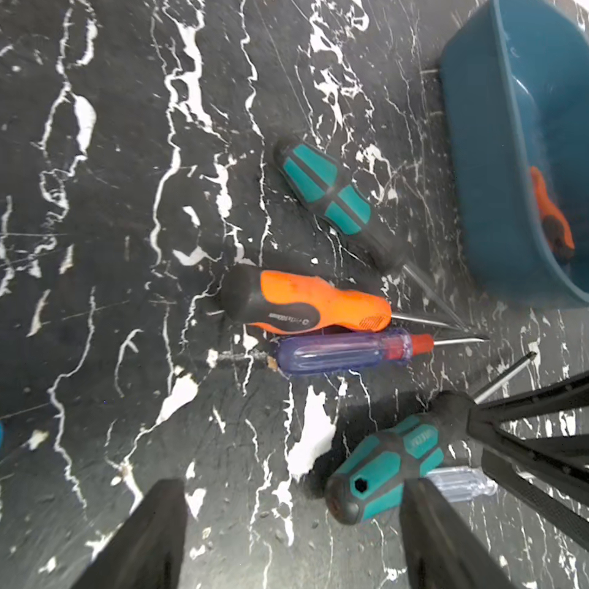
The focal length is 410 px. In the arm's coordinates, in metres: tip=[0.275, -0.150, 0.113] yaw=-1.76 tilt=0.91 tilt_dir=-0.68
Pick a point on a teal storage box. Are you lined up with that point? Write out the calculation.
Teal storage box: at (540, 50)
Where the gripper would land if lowered vertically: (174, 455)
Error right in the picture ~ 0.304 m
Error up in the picture ~ 0.317 m
Picture right, in the arm's axes = (cos(yaw), sin(yaw)) = (cos(-1.76), sin(-1.76)) = (-0.188, -0.982)
Picture up, in the arm's axes = (-sin(yaw), cos(yaw)) = (0.982, -0.188)
Move = error right * picture right + error up * picture up = 0.304 * (-0.188, -0.982) + 0.317 * (0.982, -0.188) = (0.254, -0.358) m
New position = tip + move = (0.275, -0.150) + (0.254, -0.358) = (0.529, -0.508) m
Distance to move = sqrt(0.254**2 + (-0.358)**2) = 0.439 m
Lined up (within 0.02 m)? 0.439 >= 0.02, so no
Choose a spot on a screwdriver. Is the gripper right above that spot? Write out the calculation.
Screwdriver: at (316, 173)
Where the gripper would land if lowered vertically: (174, 455)
Error right in the picture ~ 0.057 m
Error up in the picture ~ 0.132 m
Picture right, in the arm's axes = (cos(yaw), sin(yaw)) = (cos(-1.76), sin(-1.76)) = (-0.188, -0.982)
Picture up, in the arm's axes = (-sin(yaw), cos(yaw)) = (0.982, -0.188)
Move = error right * picture right + error up * picture up = 0.057 * (-0.188, -0.982) + 0.132 * (0.982, -0.188) = (0.119, -0.081) m
New position = tip + move = (0.275, -0.150) + (0.119, -0.081) = (0.394, -0.231) m
Distance to move = sqrt(0.119**2 + (-0.081)**2) = 0.144 m
Lined up (within 0.02 m)? 0.144 >= 0.02, so no
